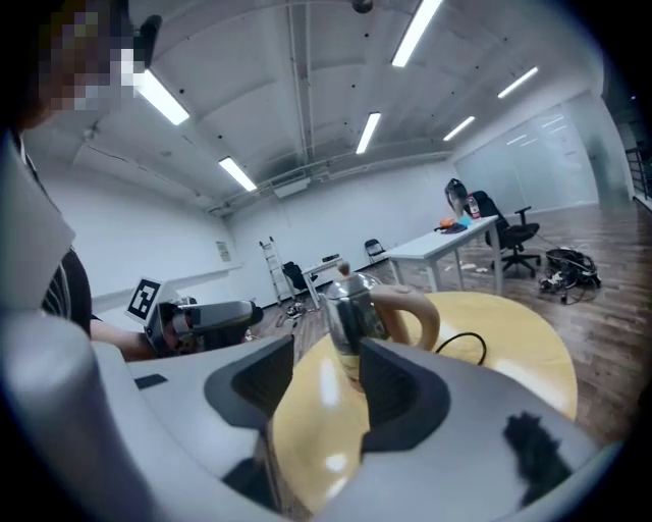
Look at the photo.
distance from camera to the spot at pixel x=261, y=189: 140.5 in
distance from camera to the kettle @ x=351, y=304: 9.3 in
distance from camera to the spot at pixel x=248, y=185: 110.1 in
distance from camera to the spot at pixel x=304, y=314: 113.1 in
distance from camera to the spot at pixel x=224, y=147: 85.0 in
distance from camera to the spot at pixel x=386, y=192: 177.2 in
